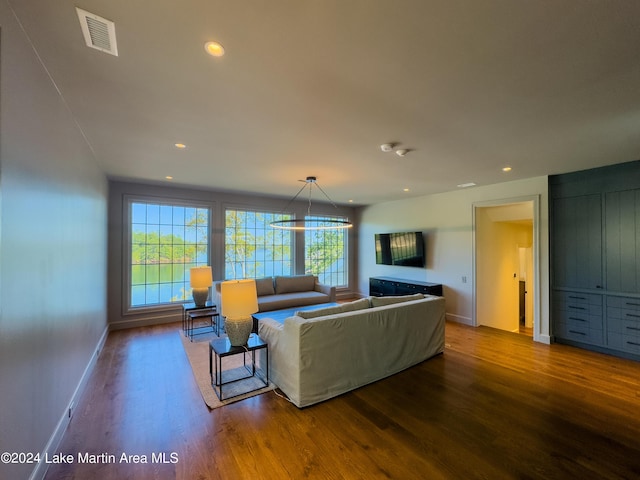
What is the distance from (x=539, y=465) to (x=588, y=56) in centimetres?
278

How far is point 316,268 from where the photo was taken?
7789mm

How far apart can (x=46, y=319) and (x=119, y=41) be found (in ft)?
6.29

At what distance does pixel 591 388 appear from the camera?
10.00 ft

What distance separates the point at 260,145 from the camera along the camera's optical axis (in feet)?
10.4

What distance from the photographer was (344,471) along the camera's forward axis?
190 centimetres

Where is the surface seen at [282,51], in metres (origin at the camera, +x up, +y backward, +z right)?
(1.15, -1.64, -0.23)

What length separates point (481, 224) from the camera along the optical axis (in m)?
5.46

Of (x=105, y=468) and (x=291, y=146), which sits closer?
(x=105, y=468)

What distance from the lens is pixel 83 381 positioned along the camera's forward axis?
9.61 feet

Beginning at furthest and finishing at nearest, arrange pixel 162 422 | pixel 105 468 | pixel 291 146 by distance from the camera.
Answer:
pixel 291 146 → pixel 162 422 → pixel 105 468

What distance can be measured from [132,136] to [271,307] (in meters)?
3.33

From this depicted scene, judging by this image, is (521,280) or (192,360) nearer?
(192,360)

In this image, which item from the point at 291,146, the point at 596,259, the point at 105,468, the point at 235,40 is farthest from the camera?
the point at 596,259

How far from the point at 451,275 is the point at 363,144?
13.1 ft

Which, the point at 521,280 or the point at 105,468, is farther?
the point at 521,280

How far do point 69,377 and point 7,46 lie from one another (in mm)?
2575

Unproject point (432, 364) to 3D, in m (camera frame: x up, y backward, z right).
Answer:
(-1.68, -3.64, 1.51)

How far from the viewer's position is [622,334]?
3871 mm

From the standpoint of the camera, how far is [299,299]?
538cm

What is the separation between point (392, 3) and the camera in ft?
4.31

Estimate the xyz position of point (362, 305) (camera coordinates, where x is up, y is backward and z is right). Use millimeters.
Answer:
(-816, -3369, 530)

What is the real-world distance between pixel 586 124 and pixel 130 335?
6845mm
